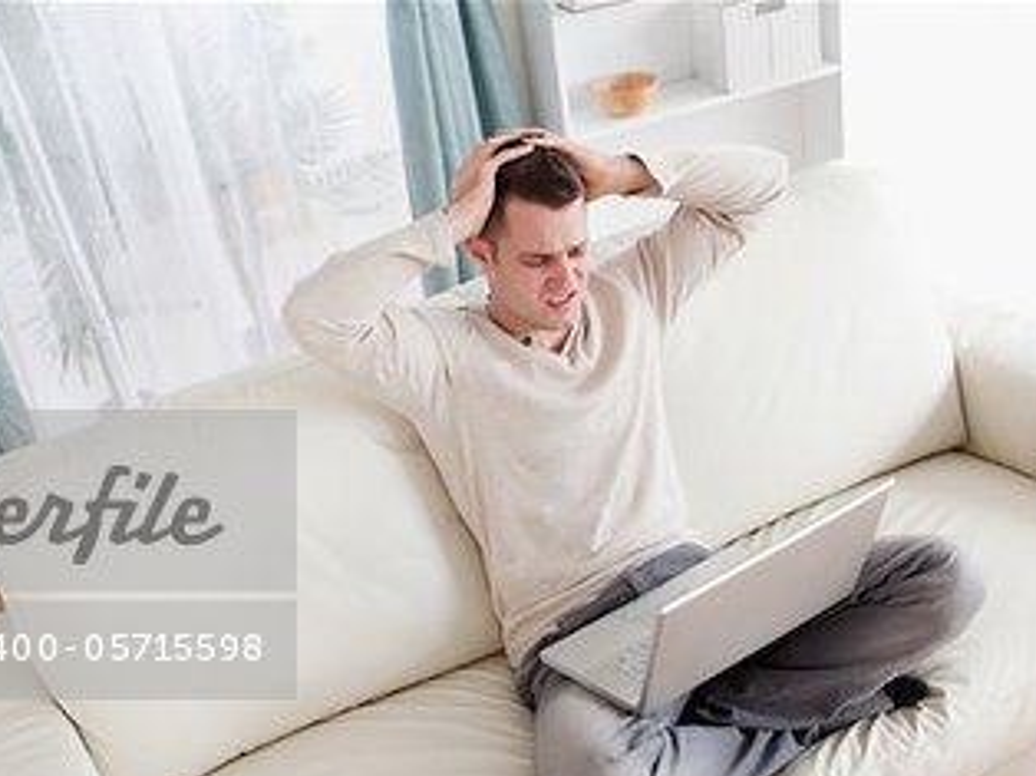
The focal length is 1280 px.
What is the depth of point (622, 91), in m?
2.705
